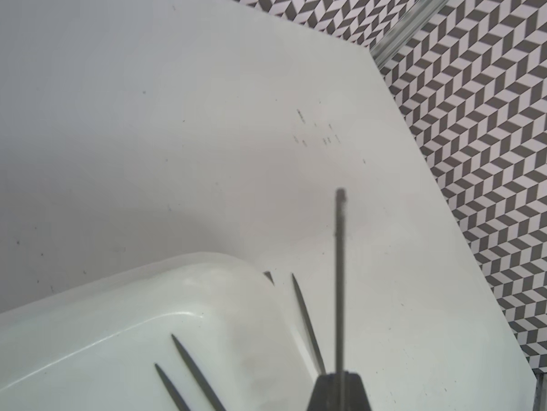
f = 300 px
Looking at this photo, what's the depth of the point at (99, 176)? 24.3 centimetres, roughly.
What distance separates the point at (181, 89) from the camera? Depth: 32.0 centimetres.
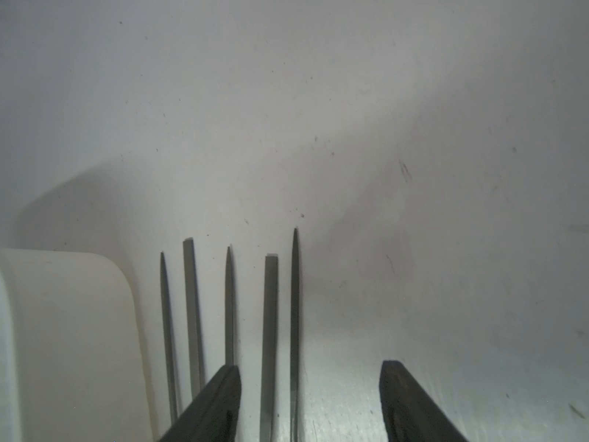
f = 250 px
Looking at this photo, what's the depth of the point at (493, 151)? 10.8 centimetres, roughly.
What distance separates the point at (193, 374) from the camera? Depth: 14.6 centimetres.
